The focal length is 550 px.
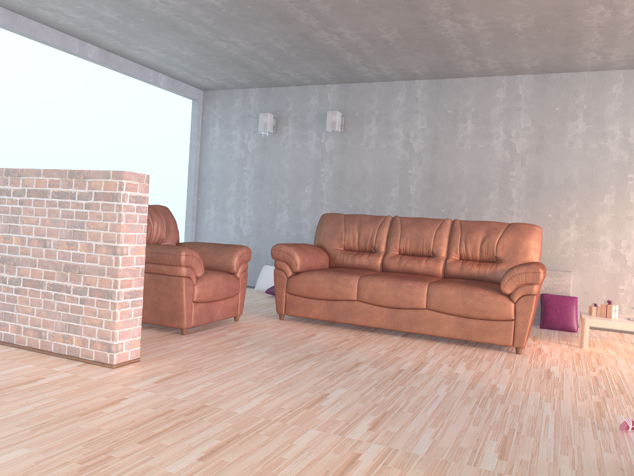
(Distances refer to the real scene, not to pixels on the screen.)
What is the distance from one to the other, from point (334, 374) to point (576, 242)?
11.1ft

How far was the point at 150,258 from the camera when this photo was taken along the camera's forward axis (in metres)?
3.84

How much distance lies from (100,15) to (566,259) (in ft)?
15.7

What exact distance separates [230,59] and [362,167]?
6.06 ft

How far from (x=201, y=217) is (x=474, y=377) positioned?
4.72 metres

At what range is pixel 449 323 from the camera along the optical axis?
411 centimetres

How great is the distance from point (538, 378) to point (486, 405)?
0.77m

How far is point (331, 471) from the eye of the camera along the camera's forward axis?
187 cm

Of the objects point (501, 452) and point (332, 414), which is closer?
point (501, 452)

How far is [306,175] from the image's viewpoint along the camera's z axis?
652cm

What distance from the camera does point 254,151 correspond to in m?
6.80

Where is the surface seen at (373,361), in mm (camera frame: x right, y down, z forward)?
(354, 776, 3467)

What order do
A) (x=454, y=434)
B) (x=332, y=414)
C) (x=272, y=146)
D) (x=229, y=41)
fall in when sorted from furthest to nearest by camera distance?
(x=272, y=146) → (x=229, y=41) → (x=332, y=414) → (x=454, y=434)

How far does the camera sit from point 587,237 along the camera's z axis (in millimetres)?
5295

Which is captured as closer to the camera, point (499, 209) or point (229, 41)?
point (229, 41)

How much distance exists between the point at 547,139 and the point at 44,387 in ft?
16.0

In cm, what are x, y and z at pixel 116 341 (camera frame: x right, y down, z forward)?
(-108, 55, 295)

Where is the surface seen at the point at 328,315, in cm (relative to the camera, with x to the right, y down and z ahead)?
(9, 63, 450)

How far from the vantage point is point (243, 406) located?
247cm

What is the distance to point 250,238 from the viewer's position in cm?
683

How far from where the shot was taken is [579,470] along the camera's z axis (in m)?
2.01

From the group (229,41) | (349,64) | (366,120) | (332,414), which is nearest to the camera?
(332,414)

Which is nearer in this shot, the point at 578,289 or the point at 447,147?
the point at 578,289
